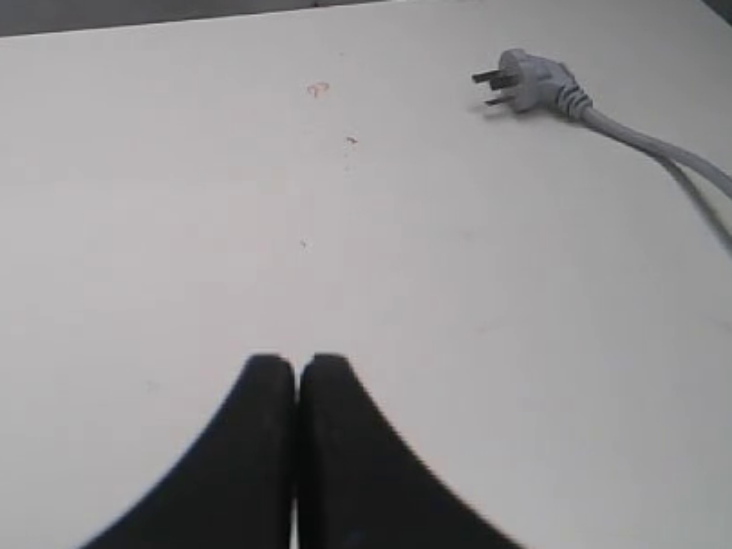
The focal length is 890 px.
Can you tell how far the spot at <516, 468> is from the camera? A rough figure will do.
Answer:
33cm
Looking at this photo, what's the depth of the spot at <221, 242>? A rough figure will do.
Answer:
43cm
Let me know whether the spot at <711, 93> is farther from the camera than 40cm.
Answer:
yes
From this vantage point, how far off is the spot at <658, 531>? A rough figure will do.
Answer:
31cm
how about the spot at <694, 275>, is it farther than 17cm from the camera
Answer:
yes
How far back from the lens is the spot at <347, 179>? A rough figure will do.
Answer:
47cm
